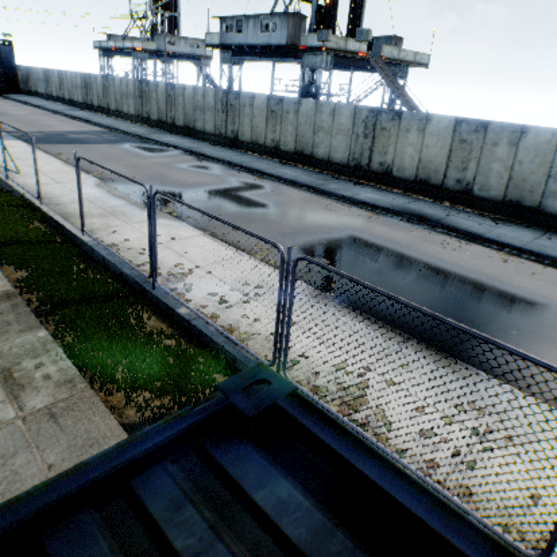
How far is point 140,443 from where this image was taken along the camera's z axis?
163cm

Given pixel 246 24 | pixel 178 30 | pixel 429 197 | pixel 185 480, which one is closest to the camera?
pixel 185 480

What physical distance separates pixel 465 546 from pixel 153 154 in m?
24.9

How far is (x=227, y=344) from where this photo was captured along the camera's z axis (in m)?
7.49

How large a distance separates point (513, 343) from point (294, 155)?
1699 cm

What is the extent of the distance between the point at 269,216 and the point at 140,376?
364 inches

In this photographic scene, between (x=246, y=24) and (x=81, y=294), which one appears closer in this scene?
(x=81, y=294)

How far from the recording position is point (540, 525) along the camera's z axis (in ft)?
16.2

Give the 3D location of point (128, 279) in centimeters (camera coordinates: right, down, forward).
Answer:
(-334, 0, 963)

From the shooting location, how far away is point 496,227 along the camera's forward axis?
599 inches

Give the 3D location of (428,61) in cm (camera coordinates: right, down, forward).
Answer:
(1222, -1782, 3413)

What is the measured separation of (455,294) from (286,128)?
1580 centimetres

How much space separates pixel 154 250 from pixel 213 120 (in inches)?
841

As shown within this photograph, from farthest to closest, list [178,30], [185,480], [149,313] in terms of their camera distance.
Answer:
1. [178,30]
2. [149,313]
3. [185,480]

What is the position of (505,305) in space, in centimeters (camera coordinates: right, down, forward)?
(526, 59, 1014)

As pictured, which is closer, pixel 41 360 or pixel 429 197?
pixel 41 360

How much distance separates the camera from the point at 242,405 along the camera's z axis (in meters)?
1.85

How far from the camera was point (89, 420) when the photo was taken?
5.73 m

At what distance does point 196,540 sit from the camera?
1.44 meters

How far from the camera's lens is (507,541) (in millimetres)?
4544

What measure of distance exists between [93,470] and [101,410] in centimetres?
484

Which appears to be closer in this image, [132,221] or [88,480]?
[88,480]

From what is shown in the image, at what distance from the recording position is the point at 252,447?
180 cm
